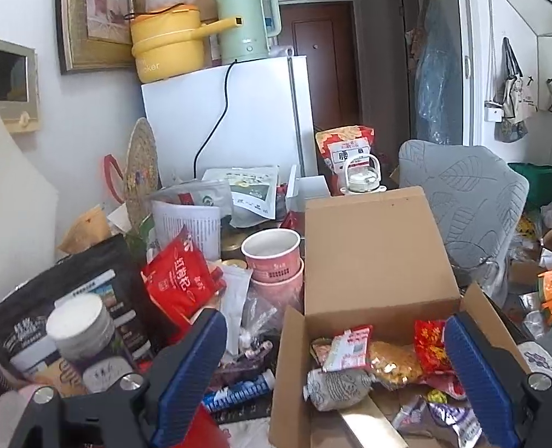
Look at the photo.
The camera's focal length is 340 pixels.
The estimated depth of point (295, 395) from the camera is 329 millimetres.
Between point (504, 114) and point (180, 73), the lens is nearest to point (180, 73).
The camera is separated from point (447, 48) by 1681 millimetres.
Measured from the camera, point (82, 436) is 63 millimetres away.
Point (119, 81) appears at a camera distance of 893 millimetres.
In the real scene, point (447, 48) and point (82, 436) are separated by 2261 millimetres, point to point.
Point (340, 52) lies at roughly 3467 millimetres from the camera.
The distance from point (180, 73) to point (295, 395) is 892 millimetres.
